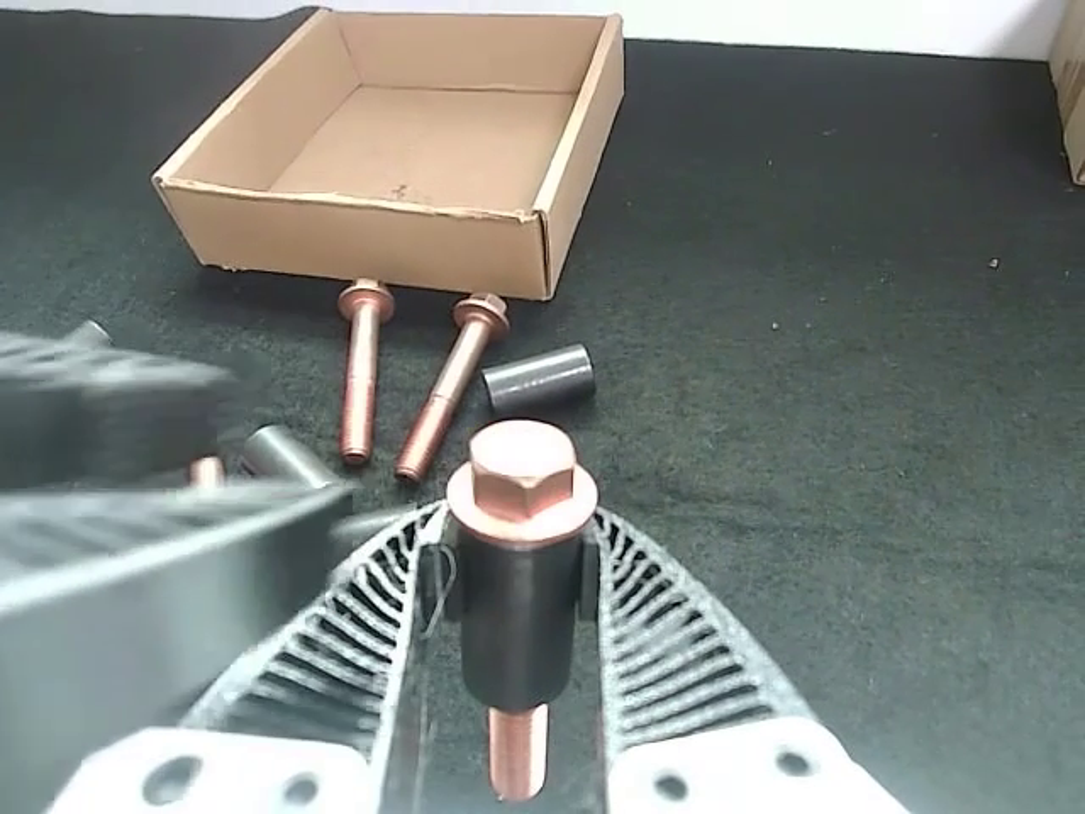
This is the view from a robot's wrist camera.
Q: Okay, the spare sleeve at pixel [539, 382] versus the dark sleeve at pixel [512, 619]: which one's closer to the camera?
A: the dark sleeve
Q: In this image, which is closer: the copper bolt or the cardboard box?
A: the copper bolt
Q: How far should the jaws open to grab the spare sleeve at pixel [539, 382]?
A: 19 mm
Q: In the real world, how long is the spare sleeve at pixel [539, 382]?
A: 36 mm
